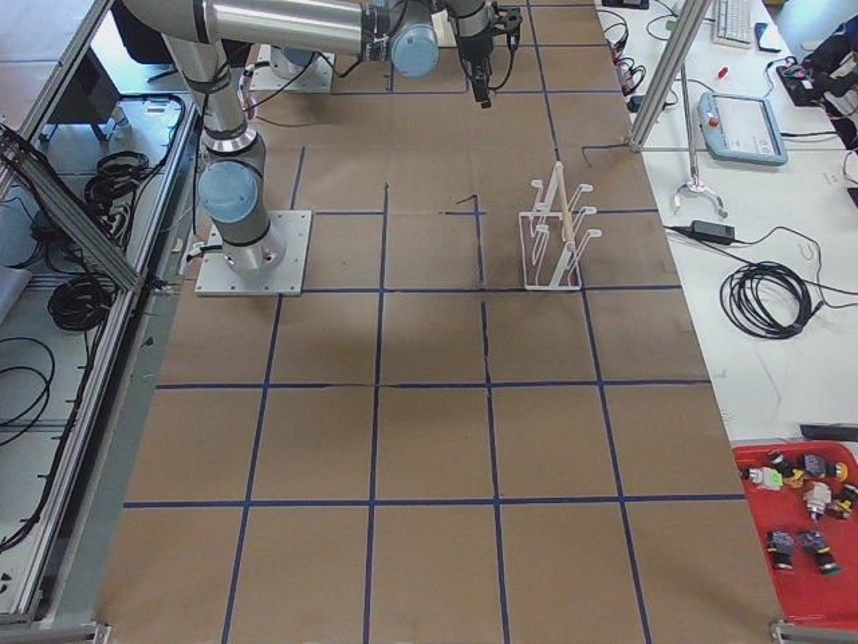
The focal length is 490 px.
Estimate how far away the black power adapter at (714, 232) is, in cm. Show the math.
Opposite edges: (693, 228), (735, 235)
True span ≈ 11.2 cm
Span in pixels = √((735 - 693)² + (235 - 228)²) = 43 px
Depth = focal length × true span / span in pixels = 490 × 11.2 / 43 = 127.6 cm
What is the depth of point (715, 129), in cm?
150.0
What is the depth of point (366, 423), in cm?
102.2
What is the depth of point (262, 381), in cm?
106.8
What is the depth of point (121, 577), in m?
0.884
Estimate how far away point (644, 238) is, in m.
1.251
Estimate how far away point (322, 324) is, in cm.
113.6
